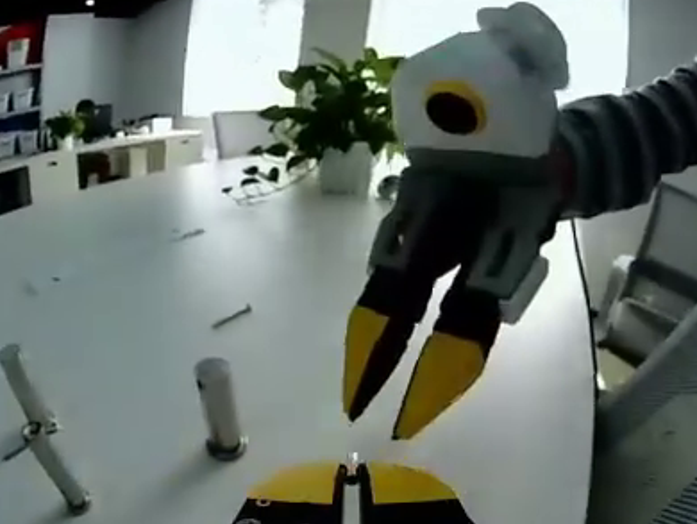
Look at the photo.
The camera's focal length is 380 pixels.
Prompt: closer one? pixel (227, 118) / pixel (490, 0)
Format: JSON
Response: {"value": "pixel (227, 118)"}

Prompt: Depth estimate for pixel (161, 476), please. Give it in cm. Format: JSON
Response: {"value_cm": 17.9}

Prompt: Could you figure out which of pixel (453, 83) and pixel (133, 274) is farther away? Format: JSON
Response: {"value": "pixel (133, 274)"}

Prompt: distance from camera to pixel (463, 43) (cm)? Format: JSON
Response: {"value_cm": 13.8}

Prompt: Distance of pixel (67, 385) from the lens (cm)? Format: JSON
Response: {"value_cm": 22.9}

